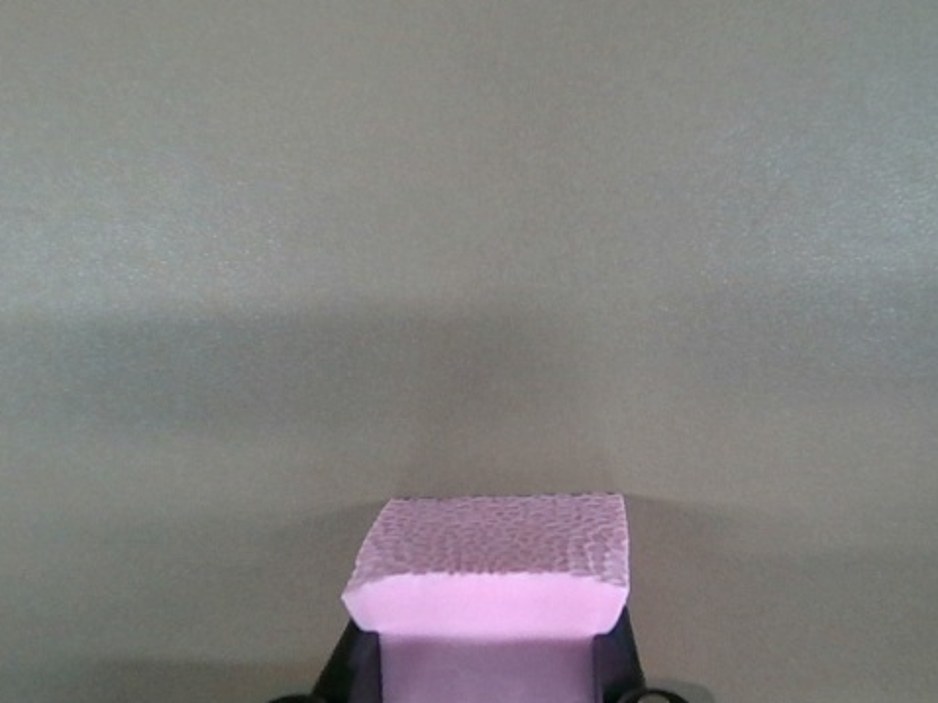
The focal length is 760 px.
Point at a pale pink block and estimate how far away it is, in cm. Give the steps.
Location: (464, 568)
Edges: (356, 566), (626, 566)
Span in the image = 626 - 356 = 270 px
Real span ≈ 5.1 cm
Distance = focal length × real span / span in the image = 760 × 5.1 / 270 = 14.4 cm
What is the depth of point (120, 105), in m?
0.19
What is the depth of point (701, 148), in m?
0.19
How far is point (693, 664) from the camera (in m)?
0.20
